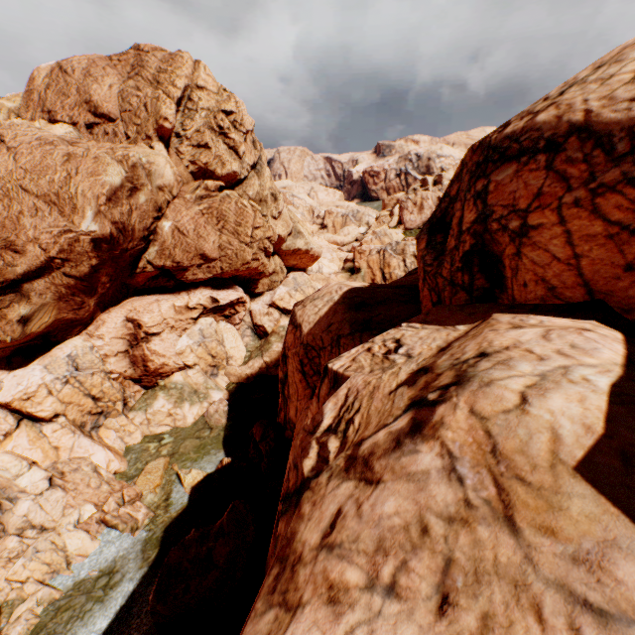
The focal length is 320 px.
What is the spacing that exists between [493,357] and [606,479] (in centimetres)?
262

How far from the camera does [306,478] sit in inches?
250

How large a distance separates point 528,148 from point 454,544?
967 centimetres

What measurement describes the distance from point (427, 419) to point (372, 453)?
1.15 metres

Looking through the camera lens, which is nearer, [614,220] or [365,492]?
[365,492]

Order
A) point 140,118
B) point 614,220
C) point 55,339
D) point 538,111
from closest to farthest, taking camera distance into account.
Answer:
point 614,220 < point 538,111 < point 55,339 < point 140,118

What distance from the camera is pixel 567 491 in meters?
3.68

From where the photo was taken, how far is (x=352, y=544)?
4363mm

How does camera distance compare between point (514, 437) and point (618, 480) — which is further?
point (514, 437)

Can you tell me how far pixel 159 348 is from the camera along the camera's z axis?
30516 mm

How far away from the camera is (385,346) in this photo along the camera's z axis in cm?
968

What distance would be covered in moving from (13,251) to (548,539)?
96.8 ft

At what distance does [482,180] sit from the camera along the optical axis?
32.9 feet

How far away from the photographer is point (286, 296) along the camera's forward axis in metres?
41.8

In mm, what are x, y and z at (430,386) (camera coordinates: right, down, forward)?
(2260, 1384, 6371)

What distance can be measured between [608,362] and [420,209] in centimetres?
5709

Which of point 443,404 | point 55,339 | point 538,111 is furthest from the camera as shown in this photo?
point 55,339

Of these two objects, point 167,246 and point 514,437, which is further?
point 167,246

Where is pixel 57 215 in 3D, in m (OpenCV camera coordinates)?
(-17.93, -7.00, 21.86)

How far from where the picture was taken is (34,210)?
2122 centimetres

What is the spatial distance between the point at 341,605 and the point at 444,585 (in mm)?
1275

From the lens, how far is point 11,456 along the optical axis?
65.8 feet

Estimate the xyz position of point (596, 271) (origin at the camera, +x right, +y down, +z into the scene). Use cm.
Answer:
(634, -105, 721)
